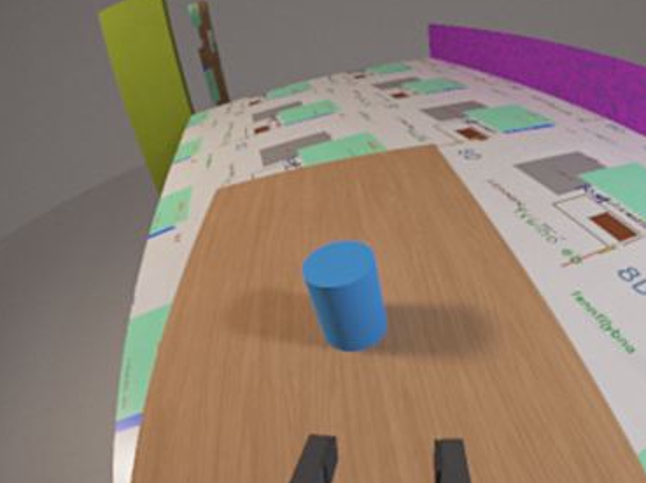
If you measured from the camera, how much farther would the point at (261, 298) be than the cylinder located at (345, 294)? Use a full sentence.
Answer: From the viewpoint, the point at (261, 298) is farther than the cylinder located at (345, 294) by approximately 12.0 cm.
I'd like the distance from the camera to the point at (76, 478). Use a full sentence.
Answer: From the lens, the point at (76, 478) is about 126.5 cm away.
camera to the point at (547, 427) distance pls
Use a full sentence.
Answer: Seen from the camera, the point at (547, 427) lies at a depth of 21.6 cm.
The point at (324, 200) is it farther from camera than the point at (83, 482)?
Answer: Nope.
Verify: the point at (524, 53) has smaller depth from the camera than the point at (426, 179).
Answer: Nope.
